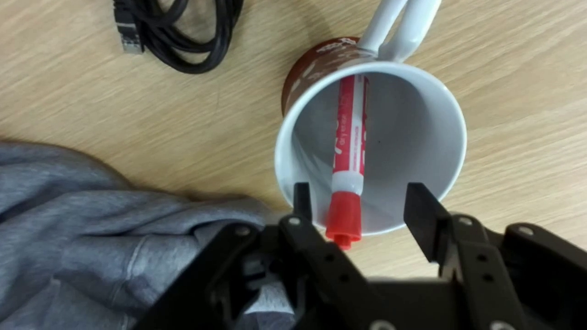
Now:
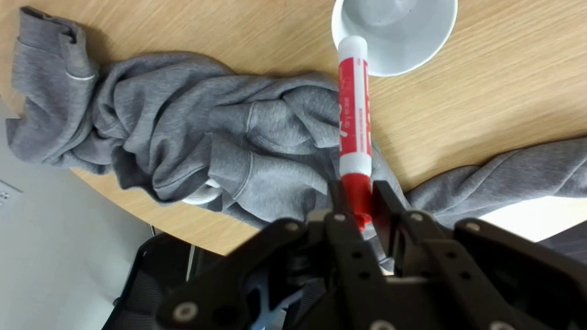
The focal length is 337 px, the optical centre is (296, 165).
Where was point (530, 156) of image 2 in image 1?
out of view
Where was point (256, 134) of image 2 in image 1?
[142, 284]
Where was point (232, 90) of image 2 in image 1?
[115, 213]
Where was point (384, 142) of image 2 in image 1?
hidden
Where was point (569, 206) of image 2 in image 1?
out of view
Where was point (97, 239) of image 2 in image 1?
out of view
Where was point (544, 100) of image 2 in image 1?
hidden
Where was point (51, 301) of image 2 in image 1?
out of view
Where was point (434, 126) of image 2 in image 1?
hidden
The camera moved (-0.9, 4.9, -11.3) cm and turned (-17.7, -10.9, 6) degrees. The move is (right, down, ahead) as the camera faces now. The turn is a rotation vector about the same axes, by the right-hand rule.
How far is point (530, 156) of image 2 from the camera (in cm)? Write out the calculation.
Same point in image 1: out of view, so can't triangulate
Depth ≈ 43.7 cm
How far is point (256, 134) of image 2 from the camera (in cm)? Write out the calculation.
Same point in image 1: (142, 284)
Lens distortion: small
Without the rotation = (142, 284) rotated by (17.7, 10.9, -6) degrees = (227, 182)
Disparity in y = 182 − 134 = 48 px
Pixels from centre = 182 − 165 = 17 px
Depth = (focal length × move down − pixels from centre × move ahead) ÷ disparity = (337 × 4.9 − 17 × (-11.3)) ÷ 48 = (1651.3 − (-192.1)) ÷ 48 = 1843.4 ÷ 48 = 38.4 cm
